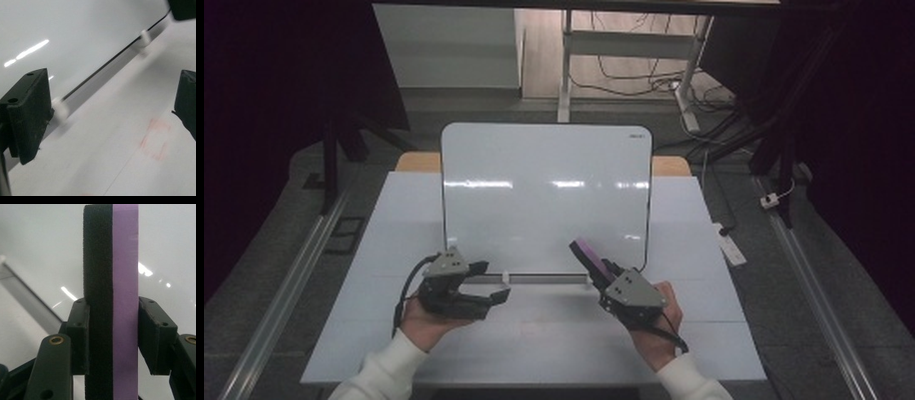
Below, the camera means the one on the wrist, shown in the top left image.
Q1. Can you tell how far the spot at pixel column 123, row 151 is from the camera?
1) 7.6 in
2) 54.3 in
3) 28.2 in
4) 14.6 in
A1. 1

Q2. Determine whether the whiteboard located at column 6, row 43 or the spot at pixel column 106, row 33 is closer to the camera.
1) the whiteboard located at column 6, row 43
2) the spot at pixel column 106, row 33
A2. 1

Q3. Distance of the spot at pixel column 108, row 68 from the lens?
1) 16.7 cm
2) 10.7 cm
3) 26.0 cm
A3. 3

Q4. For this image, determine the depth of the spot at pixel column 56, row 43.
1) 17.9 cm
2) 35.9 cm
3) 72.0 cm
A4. 1

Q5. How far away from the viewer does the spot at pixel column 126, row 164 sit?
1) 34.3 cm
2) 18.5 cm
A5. 2

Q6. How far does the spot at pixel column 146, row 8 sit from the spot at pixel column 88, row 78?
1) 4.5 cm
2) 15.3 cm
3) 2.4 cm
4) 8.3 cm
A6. 2

